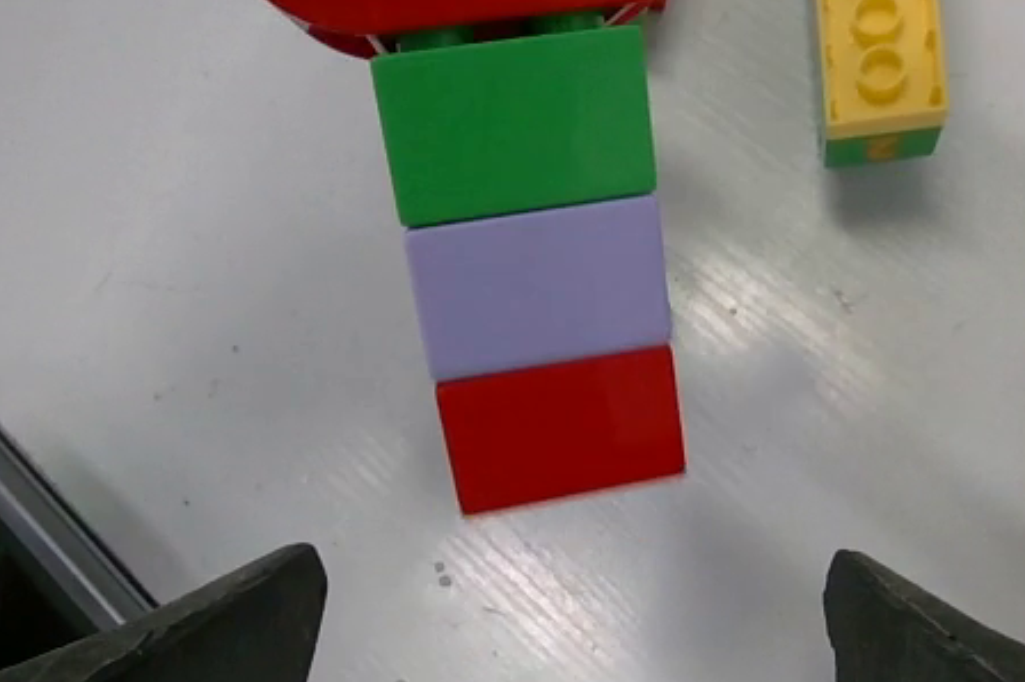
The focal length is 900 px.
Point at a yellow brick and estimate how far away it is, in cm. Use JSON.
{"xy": [877, 30], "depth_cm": 24.3}
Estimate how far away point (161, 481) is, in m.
0.336
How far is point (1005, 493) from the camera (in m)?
0.270
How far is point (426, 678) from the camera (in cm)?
30.5
